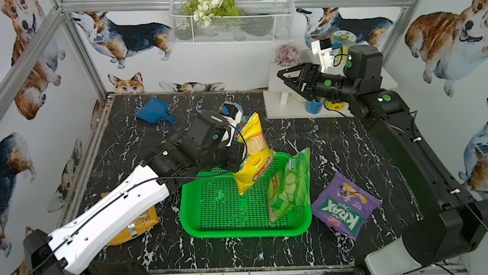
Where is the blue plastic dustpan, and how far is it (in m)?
(156, 110), 1.197 m
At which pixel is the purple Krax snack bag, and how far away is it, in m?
(345, 206), 0.872 m
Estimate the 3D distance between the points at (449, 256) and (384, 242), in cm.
41.9
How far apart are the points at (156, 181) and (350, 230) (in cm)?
64.0
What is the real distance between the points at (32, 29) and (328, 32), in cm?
99.5
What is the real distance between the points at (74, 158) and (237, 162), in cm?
73.6
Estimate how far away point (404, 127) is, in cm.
50.8
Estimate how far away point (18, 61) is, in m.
0.742
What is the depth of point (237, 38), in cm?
110.1
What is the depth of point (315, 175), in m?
0.982
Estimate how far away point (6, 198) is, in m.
0.706
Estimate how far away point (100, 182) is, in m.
0.969
